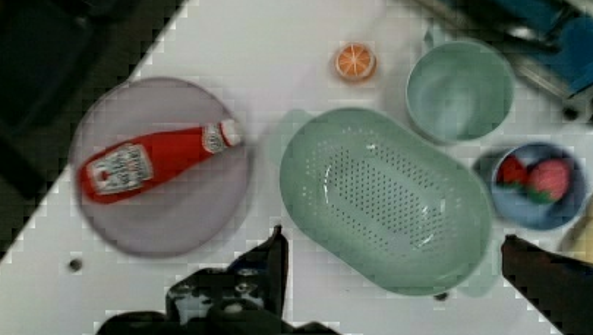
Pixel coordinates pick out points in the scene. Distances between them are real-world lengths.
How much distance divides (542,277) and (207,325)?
0.356 ft

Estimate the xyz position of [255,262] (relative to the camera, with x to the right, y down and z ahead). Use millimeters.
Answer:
(-12, 27, 130)

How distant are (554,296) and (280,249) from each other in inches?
3.34

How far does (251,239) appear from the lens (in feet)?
1.950

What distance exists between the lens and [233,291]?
11.1 cm

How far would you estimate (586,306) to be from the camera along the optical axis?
0.398ft

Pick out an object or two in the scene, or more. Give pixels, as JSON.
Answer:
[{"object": "strainer", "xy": [387, 199]}]

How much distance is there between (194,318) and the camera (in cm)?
10.4

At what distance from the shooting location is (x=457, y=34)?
59.7 cm

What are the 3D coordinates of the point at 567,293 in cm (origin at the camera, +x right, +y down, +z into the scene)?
(7.9, 3.7, 13.1)

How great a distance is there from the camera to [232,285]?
0.375 ft

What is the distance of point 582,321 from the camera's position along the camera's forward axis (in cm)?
12.3

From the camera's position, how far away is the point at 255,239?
59.4 cm

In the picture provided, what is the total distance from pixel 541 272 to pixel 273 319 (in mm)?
96

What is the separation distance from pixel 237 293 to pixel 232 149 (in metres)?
0.475
